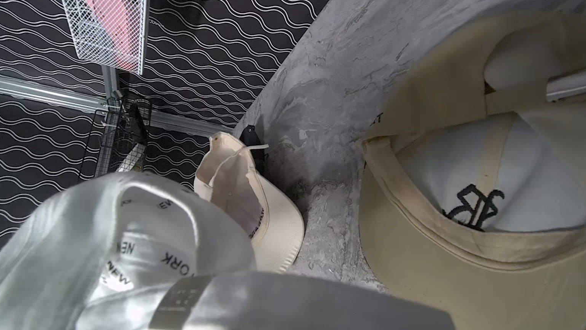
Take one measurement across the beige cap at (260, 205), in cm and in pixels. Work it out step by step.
Physical span ≈ 27.5 cm
Opposite edges: (210, 142), (298, 252)
Span in pixels = √((298 - 210)² + (252 - 142)²) = 141 px
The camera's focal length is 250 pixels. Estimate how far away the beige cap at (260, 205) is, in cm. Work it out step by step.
Depth = focal length × physical span / span in pixels = 250 × 27.5 / 141 = 48.8 cm
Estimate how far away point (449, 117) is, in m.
0.244
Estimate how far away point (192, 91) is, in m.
0.810
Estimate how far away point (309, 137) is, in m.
0.500
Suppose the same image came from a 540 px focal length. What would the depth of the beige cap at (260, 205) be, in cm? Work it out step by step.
Depth = focal length × physical span / span in pixels = 540 × 27.5 / 141 = 105.3 cm
